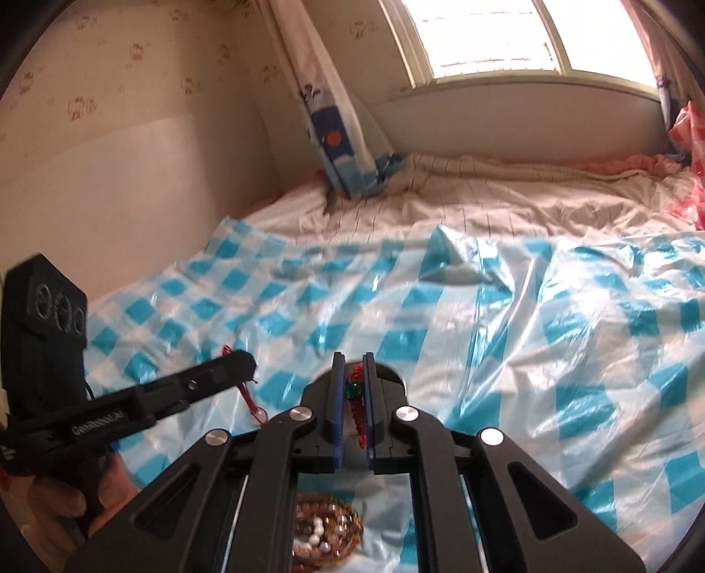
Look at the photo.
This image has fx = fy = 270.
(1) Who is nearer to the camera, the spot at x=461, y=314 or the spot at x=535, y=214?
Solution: spot at x=461, y=314
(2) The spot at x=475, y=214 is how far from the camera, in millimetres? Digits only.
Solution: 556
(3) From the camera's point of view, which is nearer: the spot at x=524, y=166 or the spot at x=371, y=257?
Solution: spot at x=371, y=257
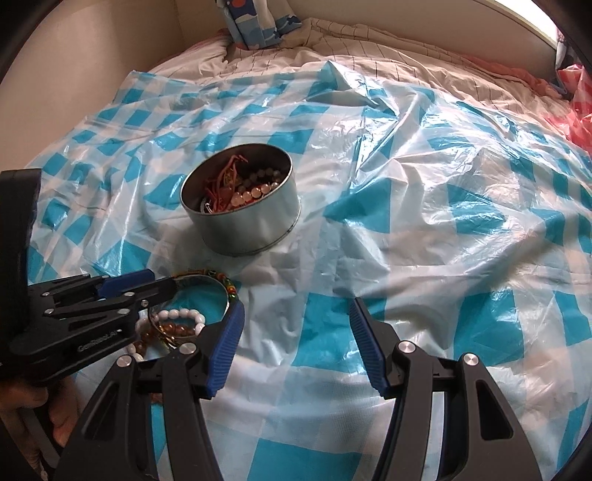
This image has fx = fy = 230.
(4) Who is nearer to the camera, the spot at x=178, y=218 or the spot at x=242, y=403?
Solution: spot at x=242, y=403
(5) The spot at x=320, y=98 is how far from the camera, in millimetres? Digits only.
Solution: 353
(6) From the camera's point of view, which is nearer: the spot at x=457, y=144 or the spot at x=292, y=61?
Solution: spot at x=457, y=144
